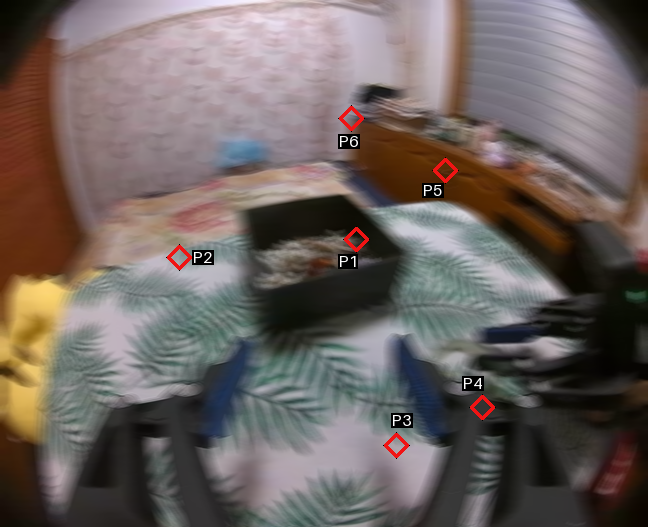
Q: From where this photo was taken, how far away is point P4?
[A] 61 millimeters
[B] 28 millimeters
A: A
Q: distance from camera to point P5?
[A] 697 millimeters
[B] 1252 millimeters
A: B
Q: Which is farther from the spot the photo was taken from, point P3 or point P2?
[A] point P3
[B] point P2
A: B
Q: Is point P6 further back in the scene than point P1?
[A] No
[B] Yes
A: B
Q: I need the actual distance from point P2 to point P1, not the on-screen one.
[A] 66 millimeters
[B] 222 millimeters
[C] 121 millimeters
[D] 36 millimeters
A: B
